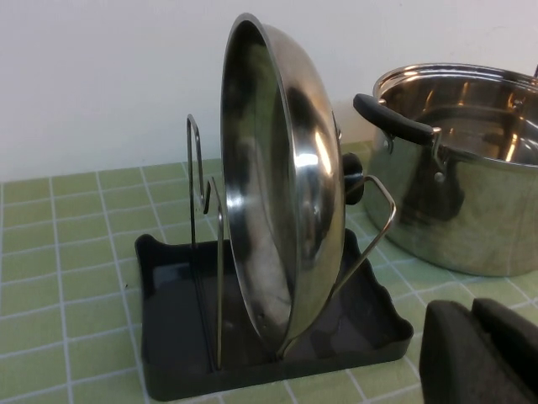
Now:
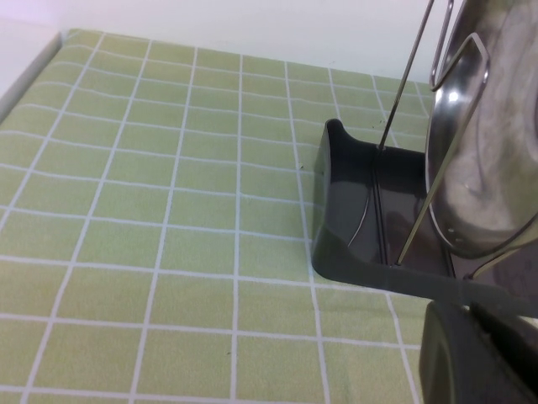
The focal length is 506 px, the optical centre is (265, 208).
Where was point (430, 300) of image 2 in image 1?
[258, 386]
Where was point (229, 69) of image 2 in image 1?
[40, 197]
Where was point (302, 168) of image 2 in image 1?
[126, 287]
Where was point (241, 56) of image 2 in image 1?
[50, 179]
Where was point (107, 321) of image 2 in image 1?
out of view
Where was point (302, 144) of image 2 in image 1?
[124, 260]
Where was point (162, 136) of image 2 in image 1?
out of view
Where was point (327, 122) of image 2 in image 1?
[137, 241]
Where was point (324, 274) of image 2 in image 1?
[160, 397]
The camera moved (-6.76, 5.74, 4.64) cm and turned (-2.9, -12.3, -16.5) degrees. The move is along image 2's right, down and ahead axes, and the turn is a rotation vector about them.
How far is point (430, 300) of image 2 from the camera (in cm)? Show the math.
Same point in image 1: (258, 386)
Lens distortion: small
With the camera's turn undone = (258, 386) rotated by (2.9, 12.3, 16.5) degrees = (319, 366)
Parallax in x = 319 - 430 = -111 px
Pixels from centre = 319 - 265 = 54 px
Depth = (focal length * move right - pixels from centre * move ahead) / parallax = (506 * (-6.76) - 54 * 4.64) / (-111) = (-3420.56 - 250.56) / (-111) = -3671.12 / (-111) = 33.1 cm
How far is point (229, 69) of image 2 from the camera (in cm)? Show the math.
Same point in image 1: (40, 197)
Lens distortion: small
With the camera's turn undone = (40, 197) rotated by (2.9, 12.3, 16.5) degrees = (173, 128)
Parallax in y = 128 - 69 = 59 px
Pixels from centre = 128 - 208 = -80 px
Depth = (focal length * move down - pixels from centre * move ahead) / parallax = (506 * 5.74 - (-80) * 4.64) / 59 = (2904.44 - (-371.2)) / 59 = 3275.64 / 59 = 55.5 cm
